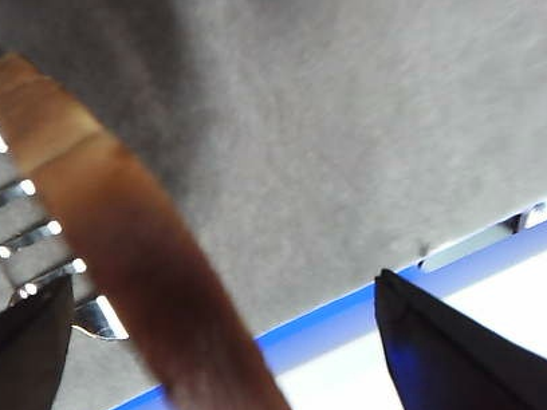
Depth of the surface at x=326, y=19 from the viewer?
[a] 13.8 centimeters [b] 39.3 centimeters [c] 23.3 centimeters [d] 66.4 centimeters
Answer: c
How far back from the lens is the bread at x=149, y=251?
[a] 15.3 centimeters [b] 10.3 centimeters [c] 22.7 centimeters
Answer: b
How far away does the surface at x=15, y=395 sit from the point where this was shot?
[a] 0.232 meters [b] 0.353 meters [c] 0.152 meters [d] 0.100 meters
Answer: d
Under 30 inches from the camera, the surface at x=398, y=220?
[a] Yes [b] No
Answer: a
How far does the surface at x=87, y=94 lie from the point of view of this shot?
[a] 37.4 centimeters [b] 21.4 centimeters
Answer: b
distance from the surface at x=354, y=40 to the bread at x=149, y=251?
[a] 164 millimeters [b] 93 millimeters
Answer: a
